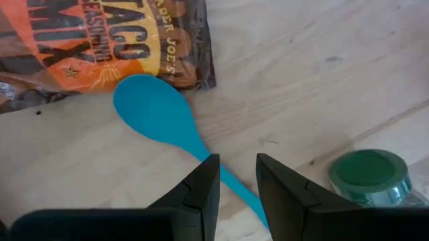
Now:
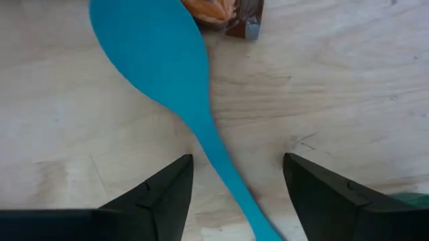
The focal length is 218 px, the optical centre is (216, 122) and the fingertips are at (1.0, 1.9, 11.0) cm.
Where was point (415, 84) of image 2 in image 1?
[324, 83]
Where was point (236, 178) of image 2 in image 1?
[233, 178]
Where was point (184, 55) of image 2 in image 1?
[174, 109]
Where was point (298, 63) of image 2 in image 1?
[247, 91]
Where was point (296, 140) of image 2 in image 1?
[263, 140]
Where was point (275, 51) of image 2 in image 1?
[230, 89]
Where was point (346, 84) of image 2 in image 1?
[282, 95]
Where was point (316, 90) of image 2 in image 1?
[264, 104]
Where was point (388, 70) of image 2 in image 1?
[304, 80]
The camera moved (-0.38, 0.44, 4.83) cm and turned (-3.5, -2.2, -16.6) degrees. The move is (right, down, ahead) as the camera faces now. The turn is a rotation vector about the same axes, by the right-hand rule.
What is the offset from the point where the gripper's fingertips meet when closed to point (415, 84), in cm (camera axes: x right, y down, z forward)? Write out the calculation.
In image 1: (324, 83)
Lens distortion: small
Without the rotation = (324, 83) rotated by (3.5, 2.2, 16.6) degrees = (344, 103)
Parallax in x = 344 - 415 = -71 px
Pixels from centre = 344 - 216 = 128 px
Depth = (focal length · move right - pixels from centre · move ahead) / parallax = (218 · (-0.38) - 128 · 4.83) / (-71) = (-82.84 - 618.24) / (-71) = -701.08 / (-71) = 9.9 cm
Right of the camera ≈ 9.2 cm
Down from the camera ≈ -1.7 cm
From the fingertips = (right, down, depth) - fingertips = (9.2, -1.7, 9.9) - (1.0, 1.9, 11.0) = (8.2, -3.6, -1.1) cm
Would the fingertips close on that exact spot? no
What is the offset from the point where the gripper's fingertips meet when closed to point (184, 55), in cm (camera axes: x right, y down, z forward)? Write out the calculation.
In image 1: (174, 109)
Lens distortion: small
Without the rotation = (174, 109) rotated by (3.5, 2.2, 16.6) degrees = (190, 86)
Parallax in y = 86 - 55 = 31 px
Pixels from centre = 86 - 122 = -36 px
Depth = (focal length · move down - pixels from centre · move ahead) / parallax = (218 · 0.44 - (-36) · 4.83) / 31 = (95.92 - (-173.88)) / 31 = 269.8 / 31 = 8.7 cm
Right of the camera = (x - centre x) · depth / focal length = (184 - 216) · 8.7 / 218 = -1.3 cm
Down from the camera = (y - centre y) · depth / focal length = (55 - 122) · 8.7 / 218 = -2.7 cm
From the fingertips = (right, down, depth) - fingertips = (-1.3, -2.7, 8.7) - (1.0, 1.9, 11.0) = (-2.3, -4.6, -2.3) cm
Would the fingertips close on that exact spot? no
